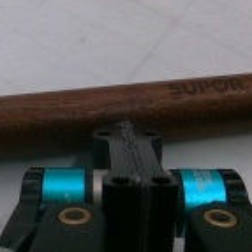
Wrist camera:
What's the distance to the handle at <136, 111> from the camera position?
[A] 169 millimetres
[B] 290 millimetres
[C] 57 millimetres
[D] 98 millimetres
[D]
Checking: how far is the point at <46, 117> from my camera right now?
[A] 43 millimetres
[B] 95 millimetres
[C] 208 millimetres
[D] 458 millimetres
[B]
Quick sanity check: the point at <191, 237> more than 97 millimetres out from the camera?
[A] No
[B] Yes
[A]
